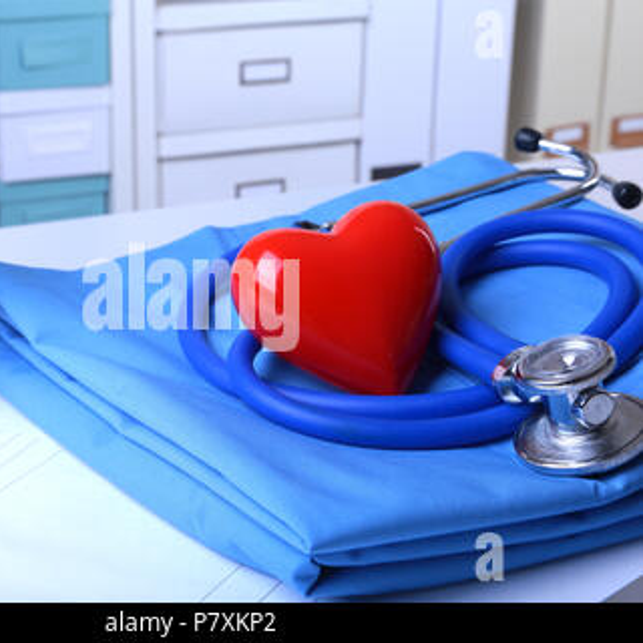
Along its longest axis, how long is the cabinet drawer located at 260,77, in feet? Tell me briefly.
In real life, the cabinet drawer located at 260,77 is about 1.0 feet long.

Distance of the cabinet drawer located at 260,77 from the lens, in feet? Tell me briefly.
The distance from the camera to the cabinet drawer located at 260,77 is 8.4 feet.

